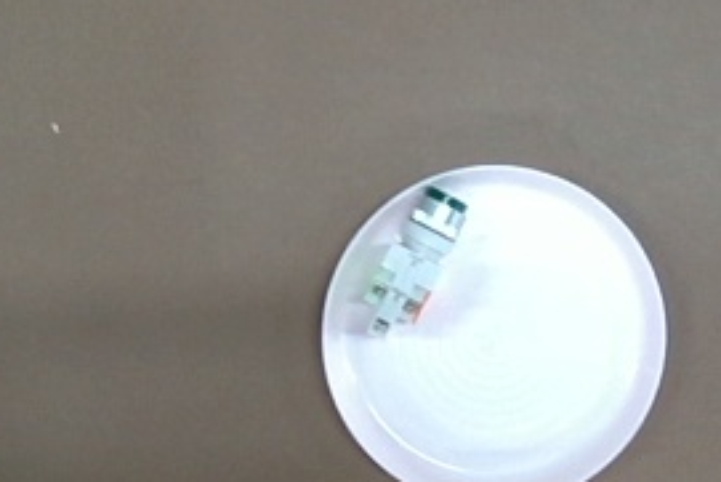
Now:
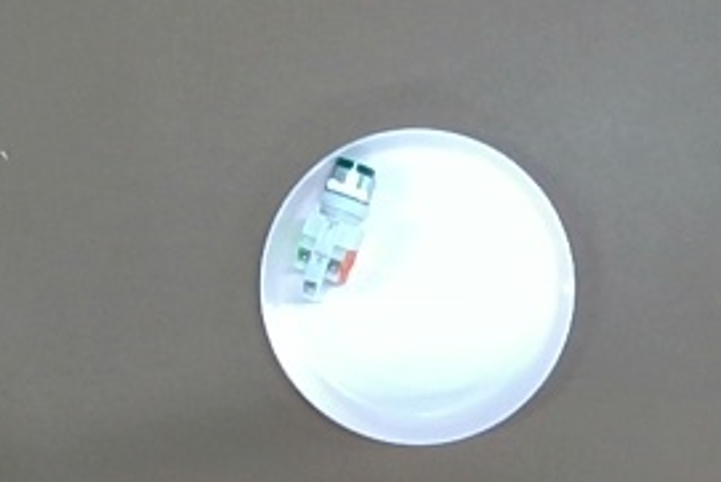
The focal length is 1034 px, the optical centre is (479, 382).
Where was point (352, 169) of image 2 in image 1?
[443, 201]
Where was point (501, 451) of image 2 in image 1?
out of view
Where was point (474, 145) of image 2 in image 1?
[576, 191]
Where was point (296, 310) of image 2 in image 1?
[358, 344]
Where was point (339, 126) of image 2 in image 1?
[432, 151]
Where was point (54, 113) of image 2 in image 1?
[118, 89]
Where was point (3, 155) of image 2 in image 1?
[55, 128]
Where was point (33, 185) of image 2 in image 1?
[84, 165]
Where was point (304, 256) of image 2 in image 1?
[380, 292]
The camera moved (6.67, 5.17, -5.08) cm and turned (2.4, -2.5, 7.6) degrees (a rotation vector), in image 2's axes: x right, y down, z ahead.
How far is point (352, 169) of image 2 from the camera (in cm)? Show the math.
Match in image 1: (443, 201)
Lens distortion: small
Without the rotation = (443, 201) rotated by (-2.4, 2.5, -7.6) degrees = (468, 249)
Shift in x = 468 - 352 = 116 px
Pixels from centre = 468 - 479 = -11 px
Depth = (focal length × move right - pixels from centre × move ahead) / shift = (1034 × 6.67 - (-11) × (-5.08)) / 116 = (6896.78 - 55.88) / 116 = 6840.9 / 116 = 59.0 cm
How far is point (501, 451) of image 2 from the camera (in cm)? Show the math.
Match in image 1: out of view, so can't triangulate
Depth ≈ 63.3 cm
